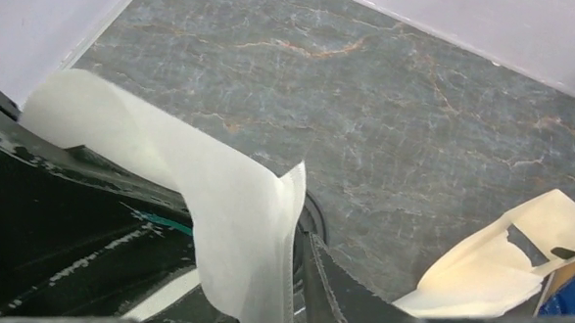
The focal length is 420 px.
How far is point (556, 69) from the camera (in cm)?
53.7
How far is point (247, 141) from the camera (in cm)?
55.0
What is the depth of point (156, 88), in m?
0.586
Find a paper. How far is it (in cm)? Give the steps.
Location: (483, 278)
Edges: (474, 234), (520, 302)
Apparent size = sqrt((520 - 474)**2 + (302 - 234)**2) = 82 px
True size ~ 7.1 cm
Distance = focal length * true size / apparent size = 420 * 7.1 / 82 = 36.4 cm
